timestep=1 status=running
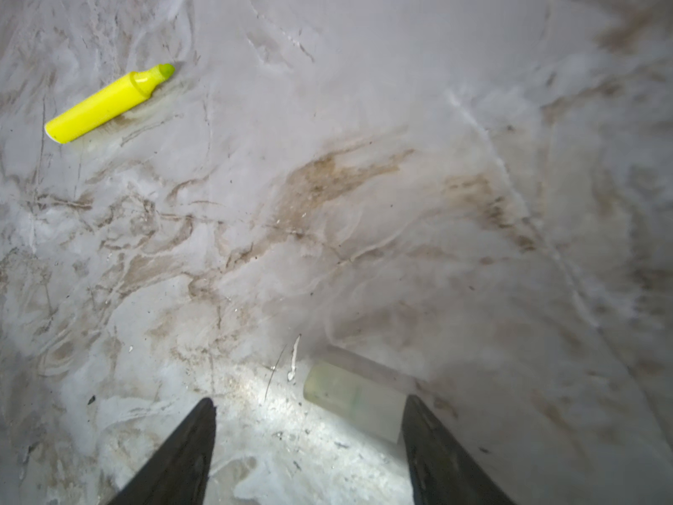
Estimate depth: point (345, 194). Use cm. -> approx. 12.2cm
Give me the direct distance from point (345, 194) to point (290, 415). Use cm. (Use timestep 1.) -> approx. 9.3cm
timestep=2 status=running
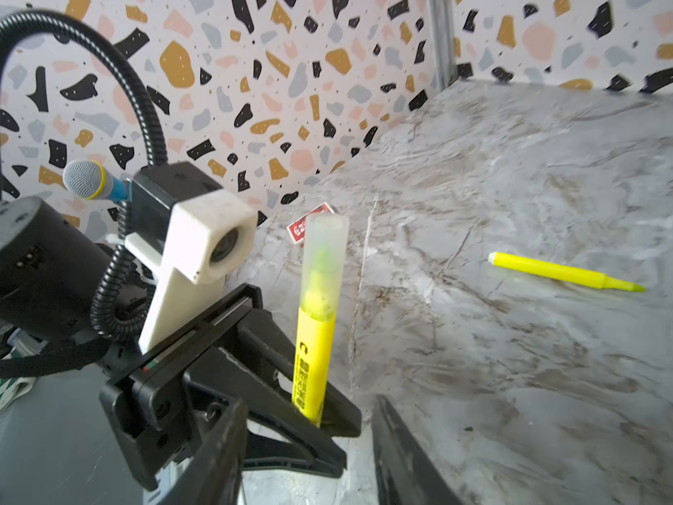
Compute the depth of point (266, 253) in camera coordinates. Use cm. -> approx. 53.8cm
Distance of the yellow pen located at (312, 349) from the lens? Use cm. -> approx. 11.8cm
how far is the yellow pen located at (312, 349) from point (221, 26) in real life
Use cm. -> approx. 58.7cm
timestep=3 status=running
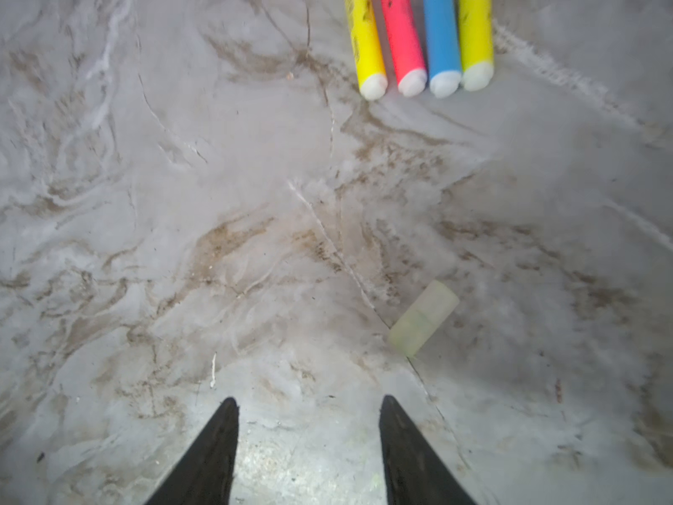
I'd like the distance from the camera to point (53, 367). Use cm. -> approx. 18.9cm
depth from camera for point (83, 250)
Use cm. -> approx. 19.7cm
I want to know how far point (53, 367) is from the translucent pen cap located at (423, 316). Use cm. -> approx. 26.0cm
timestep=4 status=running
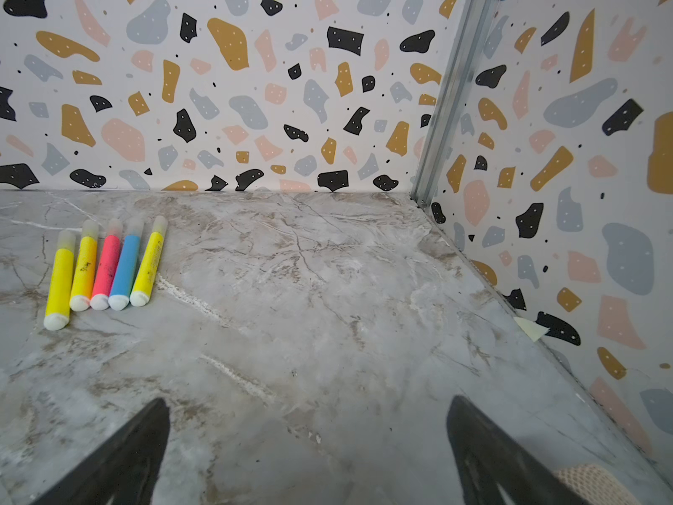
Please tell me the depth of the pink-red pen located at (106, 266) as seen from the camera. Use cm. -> approx. 25.4cm
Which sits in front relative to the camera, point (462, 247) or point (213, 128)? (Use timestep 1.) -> point (462, 247)
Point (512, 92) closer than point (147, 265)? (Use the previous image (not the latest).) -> yes
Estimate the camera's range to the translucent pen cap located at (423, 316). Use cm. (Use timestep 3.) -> approx. 15.1cm
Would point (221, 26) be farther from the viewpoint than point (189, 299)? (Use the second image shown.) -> yes
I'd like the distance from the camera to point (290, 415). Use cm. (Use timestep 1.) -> approx. 12.2cm
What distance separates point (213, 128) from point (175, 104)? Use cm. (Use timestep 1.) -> approx. 3.7cm
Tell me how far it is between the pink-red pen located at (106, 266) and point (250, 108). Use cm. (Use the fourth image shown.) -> approx. 28.6cm
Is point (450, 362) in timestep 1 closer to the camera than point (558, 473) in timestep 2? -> yes
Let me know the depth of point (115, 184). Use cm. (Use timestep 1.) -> approx. 17.4cm
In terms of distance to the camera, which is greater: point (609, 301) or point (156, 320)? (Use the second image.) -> point (609, 301)
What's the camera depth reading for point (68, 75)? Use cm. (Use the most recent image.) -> approx. 34.1cm
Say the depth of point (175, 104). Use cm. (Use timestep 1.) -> approx. 16.0cm
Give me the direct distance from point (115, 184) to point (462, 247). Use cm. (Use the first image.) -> approx. 20.8cm
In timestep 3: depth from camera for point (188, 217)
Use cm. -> approx. 18.4cm
